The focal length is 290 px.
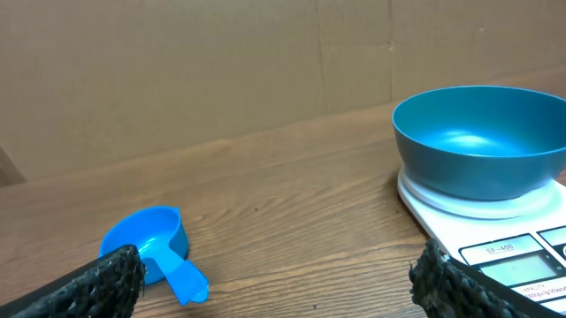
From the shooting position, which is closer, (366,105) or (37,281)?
(37,281)

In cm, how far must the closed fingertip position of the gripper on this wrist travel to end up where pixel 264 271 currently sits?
21.8

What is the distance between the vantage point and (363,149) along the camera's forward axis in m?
0.47

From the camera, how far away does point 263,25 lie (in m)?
0.52

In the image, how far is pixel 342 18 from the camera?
0.54 meters

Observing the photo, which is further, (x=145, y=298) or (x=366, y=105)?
(x=366, y=105)

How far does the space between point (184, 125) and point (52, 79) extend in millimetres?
240

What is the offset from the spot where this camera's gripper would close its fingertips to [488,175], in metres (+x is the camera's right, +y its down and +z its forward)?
(0.174, -0.021, 0.147)

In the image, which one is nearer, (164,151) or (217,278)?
(217,278)

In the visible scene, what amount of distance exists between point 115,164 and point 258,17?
0.41 m

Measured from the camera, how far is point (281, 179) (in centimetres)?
43.6

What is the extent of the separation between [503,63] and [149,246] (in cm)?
77.3

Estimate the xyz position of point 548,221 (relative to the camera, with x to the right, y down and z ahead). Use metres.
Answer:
(0.243, 0.056, 0.262)

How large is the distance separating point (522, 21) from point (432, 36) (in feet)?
0.65

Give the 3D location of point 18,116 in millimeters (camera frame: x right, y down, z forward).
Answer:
(-502, -83, 536)

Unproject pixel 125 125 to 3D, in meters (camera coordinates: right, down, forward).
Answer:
(-0.319, -0.069, 0.572)

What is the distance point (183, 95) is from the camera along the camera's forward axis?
562mm

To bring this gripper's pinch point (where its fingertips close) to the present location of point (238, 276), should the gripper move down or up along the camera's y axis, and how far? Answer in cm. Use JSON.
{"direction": "down", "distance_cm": 8.7}

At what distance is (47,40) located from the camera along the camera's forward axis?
0.49 m

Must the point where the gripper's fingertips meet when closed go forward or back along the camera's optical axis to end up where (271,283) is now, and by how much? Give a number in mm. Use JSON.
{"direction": "forward", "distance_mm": 187}

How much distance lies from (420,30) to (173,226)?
57.3 cm

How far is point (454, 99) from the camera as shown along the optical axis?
0.36 m

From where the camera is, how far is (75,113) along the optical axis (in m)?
0.55

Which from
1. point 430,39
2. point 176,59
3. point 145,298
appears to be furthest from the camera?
point 430,39

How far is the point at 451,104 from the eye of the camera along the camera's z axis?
36.1cm

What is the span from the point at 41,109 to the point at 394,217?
64.2 cm

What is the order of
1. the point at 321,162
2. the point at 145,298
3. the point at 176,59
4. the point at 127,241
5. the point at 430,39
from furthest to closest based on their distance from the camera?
the point at 430,39
the point at 176,59
the point at 321,162
the point at 127,241
the point at 145,298
